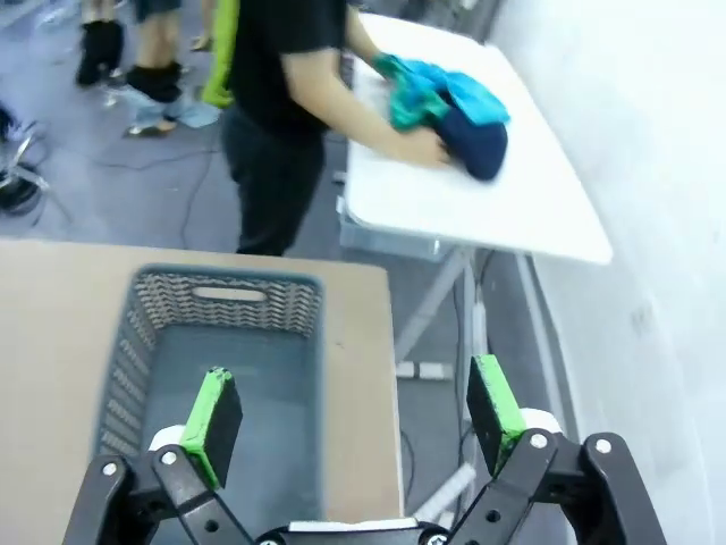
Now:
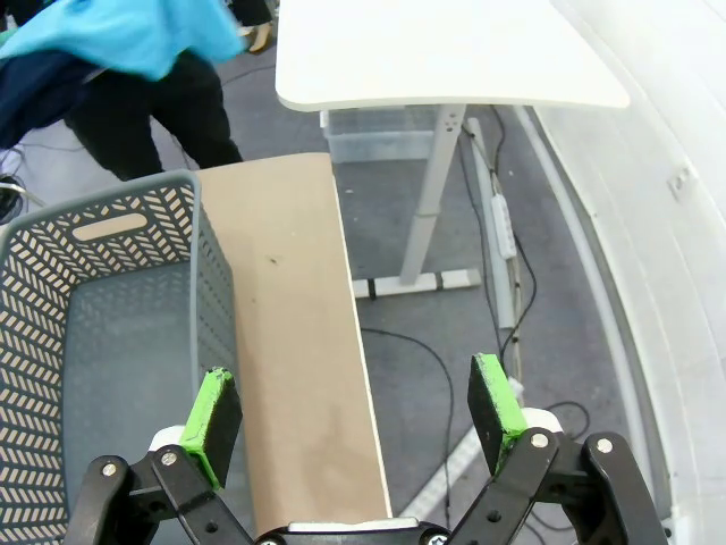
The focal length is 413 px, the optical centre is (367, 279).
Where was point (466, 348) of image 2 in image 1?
[432, 432]
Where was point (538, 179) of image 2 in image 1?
[516, 294]
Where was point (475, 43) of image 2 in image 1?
[501, 190]
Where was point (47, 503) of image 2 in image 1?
hidden
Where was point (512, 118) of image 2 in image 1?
hidden
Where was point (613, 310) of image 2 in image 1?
[563, 417]
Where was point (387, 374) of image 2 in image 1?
hidden
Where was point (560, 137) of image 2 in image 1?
[544, 261]
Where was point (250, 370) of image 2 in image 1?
[316, 423]
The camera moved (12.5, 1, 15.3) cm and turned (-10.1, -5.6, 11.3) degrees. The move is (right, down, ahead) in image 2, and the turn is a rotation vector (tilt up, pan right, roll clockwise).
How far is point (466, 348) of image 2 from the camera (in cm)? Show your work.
In image 1: (432, 432)
Lens distortion: too large to triangulate
Estimated depth ≈ 110.5 cm
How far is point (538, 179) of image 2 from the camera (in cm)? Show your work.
In image 1: (516, 294)
Lens distortion: too large to triangulate
Estimated depth ≈ 144.0 cm
